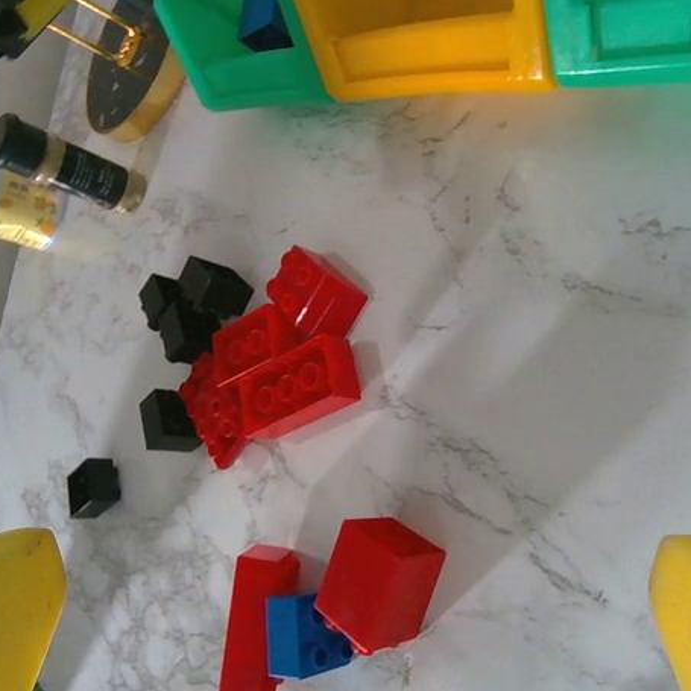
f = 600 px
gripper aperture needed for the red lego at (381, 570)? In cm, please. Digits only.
4.3
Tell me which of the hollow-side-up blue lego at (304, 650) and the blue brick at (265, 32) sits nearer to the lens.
hollow-side-up blue lego
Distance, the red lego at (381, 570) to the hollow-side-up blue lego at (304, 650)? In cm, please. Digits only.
5.6
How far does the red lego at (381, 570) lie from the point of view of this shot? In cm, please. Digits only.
22.2
